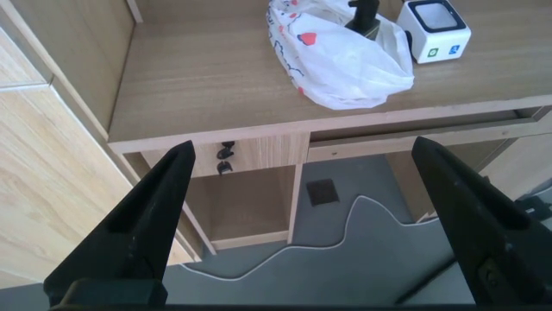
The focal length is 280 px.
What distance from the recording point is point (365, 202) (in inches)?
44.63

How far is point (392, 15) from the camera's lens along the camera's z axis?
0.634m

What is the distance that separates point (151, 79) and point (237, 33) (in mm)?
204

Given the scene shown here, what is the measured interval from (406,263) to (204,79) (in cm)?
92.4

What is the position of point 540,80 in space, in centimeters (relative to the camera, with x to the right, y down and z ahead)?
(49.3, -15.1, 52.3)

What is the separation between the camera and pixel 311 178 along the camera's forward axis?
1191 millimetres

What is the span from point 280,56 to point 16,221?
1.989 ft

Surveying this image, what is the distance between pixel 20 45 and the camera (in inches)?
11.66

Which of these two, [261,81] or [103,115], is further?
[261,81]

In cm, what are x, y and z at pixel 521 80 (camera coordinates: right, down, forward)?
(45.7, -15.0, 52.1)

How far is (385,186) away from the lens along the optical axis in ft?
3.857

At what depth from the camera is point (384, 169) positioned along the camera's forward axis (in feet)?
4.003

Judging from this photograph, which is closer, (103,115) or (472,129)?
(103,115)

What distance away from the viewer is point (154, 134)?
432 mm

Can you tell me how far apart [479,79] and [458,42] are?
0.079 m

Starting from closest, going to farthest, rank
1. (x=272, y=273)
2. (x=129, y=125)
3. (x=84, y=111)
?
(x=84, y=111)
(x=129, y=125)
(x=272, y=273)

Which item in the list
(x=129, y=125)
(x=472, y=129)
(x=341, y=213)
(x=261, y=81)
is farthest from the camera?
(x=341, y=213)

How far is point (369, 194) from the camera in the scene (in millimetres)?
1151

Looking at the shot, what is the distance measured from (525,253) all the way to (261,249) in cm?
100.4

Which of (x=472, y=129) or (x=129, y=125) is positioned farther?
(x=472, y=129)

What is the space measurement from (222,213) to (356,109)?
0.641 metres

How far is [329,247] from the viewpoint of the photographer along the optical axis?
1.031m

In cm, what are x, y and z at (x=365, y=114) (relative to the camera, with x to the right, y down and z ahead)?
(14.6, -7.6, 45.7)
